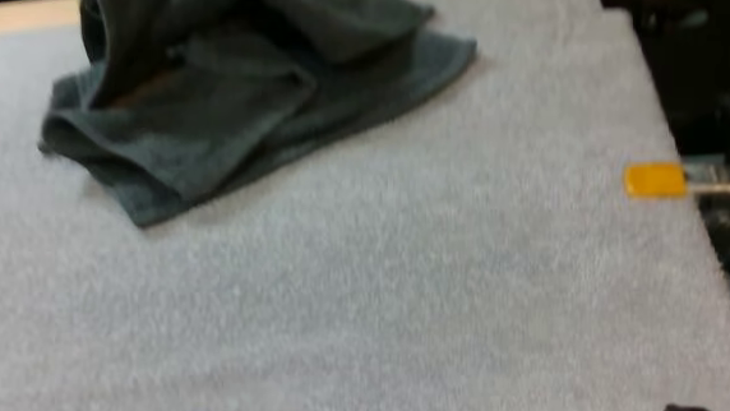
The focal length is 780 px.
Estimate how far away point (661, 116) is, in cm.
49.8
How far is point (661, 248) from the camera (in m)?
0.43
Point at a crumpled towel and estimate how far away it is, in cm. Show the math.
Location: (234, 77)
Edge pixels: (50, 100), (428, 100)
Span in pixels = 428 − 50 = 378 px
Real span ≈ 25.6 cm
Depth = focal length × real span ÷ span in pixels = 780 × 25.6 ÷ 378 = 52.8 cm
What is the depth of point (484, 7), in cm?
59.4
